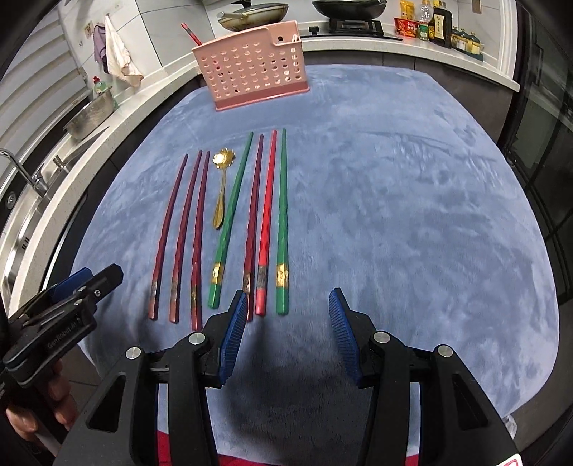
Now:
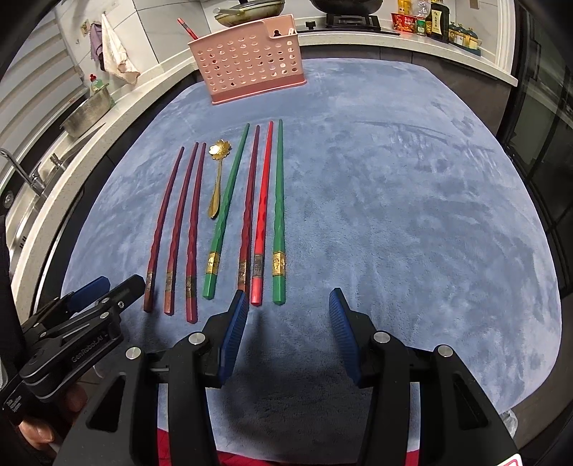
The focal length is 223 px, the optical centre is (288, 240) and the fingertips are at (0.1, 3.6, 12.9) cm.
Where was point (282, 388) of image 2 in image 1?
[284, 395]
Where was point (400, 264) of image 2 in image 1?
[401, 276]
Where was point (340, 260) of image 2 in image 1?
[341, 272]
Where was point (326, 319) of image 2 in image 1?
[327, 330]
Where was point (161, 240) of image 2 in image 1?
[165, 249]
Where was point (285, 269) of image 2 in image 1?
[288, 281]
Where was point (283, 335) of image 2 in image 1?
[286, 345]
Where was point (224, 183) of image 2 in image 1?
[228, 193]
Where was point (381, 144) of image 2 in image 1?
[384, 155]
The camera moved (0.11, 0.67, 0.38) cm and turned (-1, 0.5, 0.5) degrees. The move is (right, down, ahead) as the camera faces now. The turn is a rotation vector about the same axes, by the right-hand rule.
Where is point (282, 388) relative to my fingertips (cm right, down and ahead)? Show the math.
Match in image 1: (284, 395)
Lens distortion: too large to triangulate
Depth: about 12.4 cm
Right of the camera: about -0.4 cm
Down from the camera: about 9.7 cm
Offset = (right, down, depth) - fingertips = (-0.4, 9.7, 12.4) - (0.1, 3.6, 12.9) = (-0.5, 6.1, -0.5) cm
Between the fingers? no
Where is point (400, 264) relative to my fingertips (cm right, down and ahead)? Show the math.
Match in image 1: (401, 276)
Lens distortion: too large to triangulate
Depth: about 15.1 cm
Right of the camera: about 8.4 cm
Down from the camera: about 1.7 cm
Offset = (right, down, depth) - fingertips = (8.4, 1.7, 15.1) - (0.1, 3.6, 12.9) = (8.3, -1.9, 2.2) cm
Between the fingers? no
